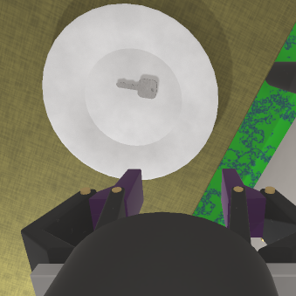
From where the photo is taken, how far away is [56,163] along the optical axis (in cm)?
45.7

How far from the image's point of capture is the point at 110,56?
1.265ft

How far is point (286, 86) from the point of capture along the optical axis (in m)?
0.697

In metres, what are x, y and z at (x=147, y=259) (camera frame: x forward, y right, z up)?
(0.056, 0.000, -0.023)

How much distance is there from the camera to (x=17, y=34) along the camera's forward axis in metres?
0.402

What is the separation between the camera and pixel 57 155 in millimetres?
452

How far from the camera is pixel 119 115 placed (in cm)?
41.1

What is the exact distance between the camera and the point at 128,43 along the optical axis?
1.228 feet

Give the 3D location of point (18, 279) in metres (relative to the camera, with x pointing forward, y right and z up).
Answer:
(0.549, -0.237, -0.249)

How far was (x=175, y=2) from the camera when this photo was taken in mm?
353

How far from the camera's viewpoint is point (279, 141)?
972 millimetres
